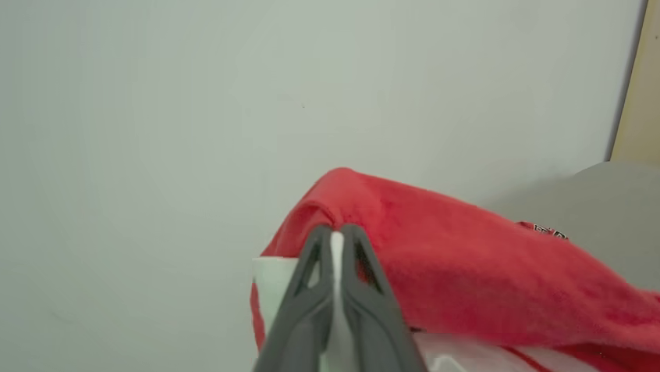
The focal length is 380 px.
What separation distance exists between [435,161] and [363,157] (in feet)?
0.708

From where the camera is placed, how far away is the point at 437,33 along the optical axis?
2.545 ft

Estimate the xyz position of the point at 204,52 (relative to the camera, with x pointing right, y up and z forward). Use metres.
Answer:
(-0.171, 0.182, 0.525)

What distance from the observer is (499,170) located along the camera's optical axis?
103.2 cm

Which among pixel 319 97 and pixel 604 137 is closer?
pixel 319 97

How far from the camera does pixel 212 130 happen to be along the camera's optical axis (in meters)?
0.556

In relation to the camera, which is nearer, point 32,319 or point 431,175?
point 32,319

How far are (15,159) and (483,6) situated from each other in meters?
0.879

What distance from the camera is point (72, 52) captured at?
1.438 ft

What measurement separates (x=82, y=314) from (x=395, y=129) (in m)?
0.613

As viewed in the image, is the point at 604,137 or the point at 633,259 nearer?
the point at 633,259

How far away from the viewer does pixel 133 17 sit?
46.6 centimetres

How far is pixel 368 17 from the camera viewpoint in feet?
2.200

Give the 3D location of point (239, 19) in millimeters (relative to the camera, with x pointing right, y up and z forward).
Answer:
(-128, 234, 543)

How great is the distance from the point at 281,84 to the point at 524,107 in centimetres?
73.4

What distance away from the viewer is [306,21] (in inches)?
23.83

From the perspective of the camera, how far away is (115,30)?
0.460 m

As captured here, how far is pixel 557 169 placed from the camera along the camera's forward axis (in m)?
1.240

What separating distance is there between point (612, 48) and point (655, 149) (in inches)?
15.64

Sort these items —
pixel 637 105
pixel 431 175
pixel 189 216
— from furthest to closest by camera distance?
pixel 637 105 → pixel 431 175 → pixel 189 216

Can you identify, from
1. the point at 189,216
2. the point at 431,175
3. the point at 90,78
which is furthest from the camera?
the point at 431,175

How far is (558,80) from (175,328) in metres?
1.160

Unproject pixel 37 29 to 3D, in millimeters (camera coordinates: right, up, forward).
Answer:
(-323, 174, 414)
